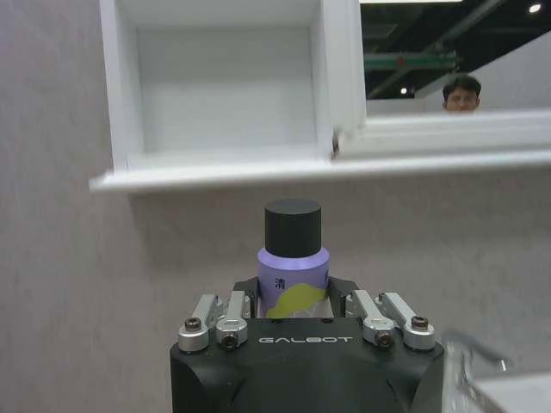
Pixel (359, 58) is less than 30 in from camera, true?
yes
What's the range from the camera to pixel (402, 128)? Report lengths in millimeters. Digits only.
441
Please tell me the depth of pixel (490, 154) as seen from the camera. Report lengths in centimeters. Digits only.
45.4
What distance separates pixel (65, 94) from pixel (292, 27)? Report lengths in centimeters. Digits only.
35.4
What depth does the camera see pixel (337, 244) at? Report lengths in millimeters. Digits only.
540
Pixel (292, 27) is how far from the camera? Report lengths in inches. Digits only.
20.1
